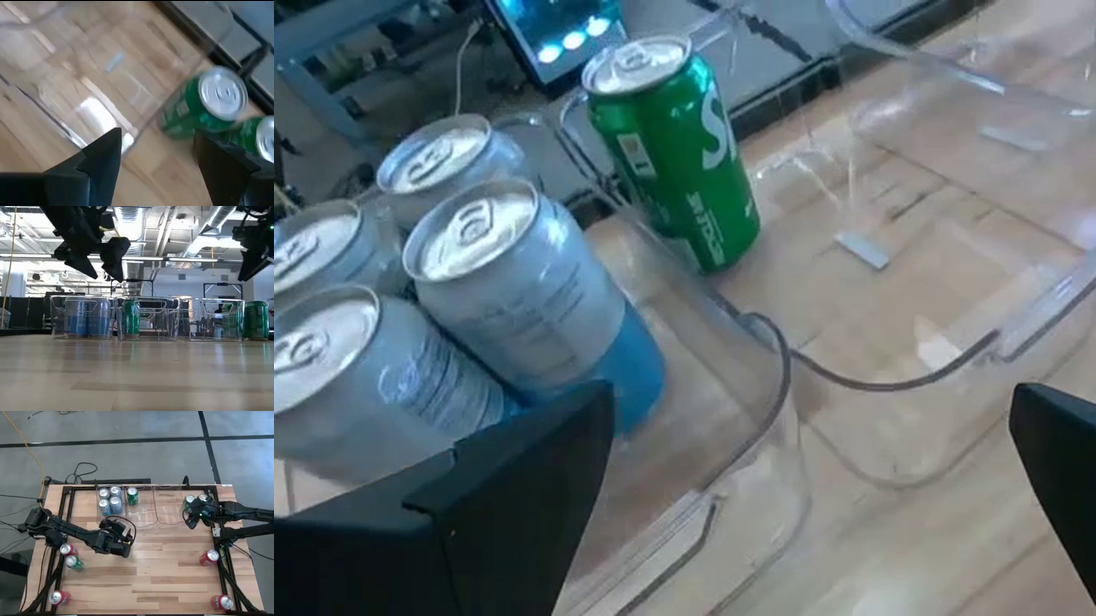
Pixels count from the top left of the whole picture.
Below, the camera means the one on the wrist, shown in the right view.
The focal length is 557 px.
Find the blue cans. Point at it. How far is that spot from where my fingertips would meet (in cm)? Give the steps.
Where the fingertips would meet: at (814, 410), depth ≈ 11.0 cm
Blue cans: at (466, 317), depth ≈ 20.1 cm
Ahead = object depth - fingertip depth = 20.1 - 11.0 = 9.1 cm
Right of the fingertips ≈ -11.8 cm
Down from the fingertips ≈ -1.8 cm
Distance = sqrt(ahead^2 + right^2 + down^2) = sqrt(9.1^2 + (-11.8)^2 + (-1.8)^2) = 15.0 cm
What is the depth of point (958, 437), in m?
0.248
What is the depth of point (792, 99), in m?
0.432
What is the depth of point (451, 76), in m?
2.638
